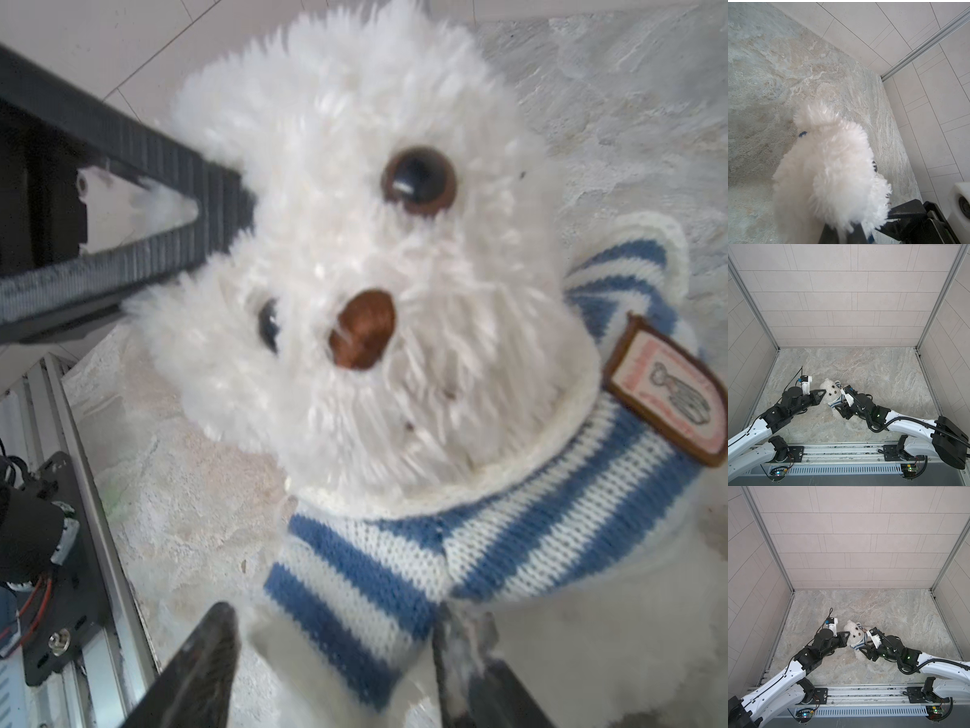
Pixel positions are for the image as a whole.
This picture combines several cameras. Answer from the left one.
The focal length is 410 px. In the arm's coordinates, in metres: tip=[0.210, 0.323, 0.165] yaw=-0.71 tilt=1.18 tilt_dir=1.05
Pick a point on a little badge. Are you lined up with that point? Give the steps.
Little badge: at (669, 390)
Spot straight below the gripper: (448, 685)
Offset right in the image ~ 0.091 m
Offset up in the image ~ 0.046 m
Image right, in the arm's axes = (cos(yaw), sin(yaw)) = (cos(-0.71), sin(-0.71)) = (0.758, -0.652)
Image up, in the arm's axes = (-sin(yaw), cos(yaw)) = (0.652, 0.758)
Move = offset right * image right + offset up * image up = 0.091 * (0.758, -0.652) + 0.046 * (0.652, 0.758) = (0.099, -0.024) m
Target = tip + move = (0.210, 0.323) + (0.099, -0.024) = (0.309, 0.299) m
Distance to move = sqrt(0.099**2 + (-0.024)**2) = 0.102 m
Lined up (within 0.02 m)? 0.102 >= 0.02, so no
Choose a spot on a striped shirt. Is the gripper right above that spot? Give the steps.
Striped shirt: at (493, 535)
Spot straight below the gripper: (448, 685)
Offset right in the image ~ 0.041 m
Offset up in the image ~ 0.015 m
Image right, in the arm's axes = (cos(yaw), sin(yaw)) = (cos(-0.71), sin(-0.71)) = (0.758, -0.652)
Image up, in the arm's axes = (-sin(yaw), cos(yaw)) = (0.652, 0.758)
Move = offset right * image right + offset up * image up = 0.041 * (0.758, -0.652) + 0.015 * (0.652, 0.758) = (0.041, -0.015) m
Target = tip + move = (0.210, 0.323) + (0.041, -0.015) = (0.251, 0.308) m
Distance to move = sqrt(0.041**2 + (-0.015)**2) = 0.044 m
Lined up (within 0.02 m)? 0.044 >= 0.02, so no
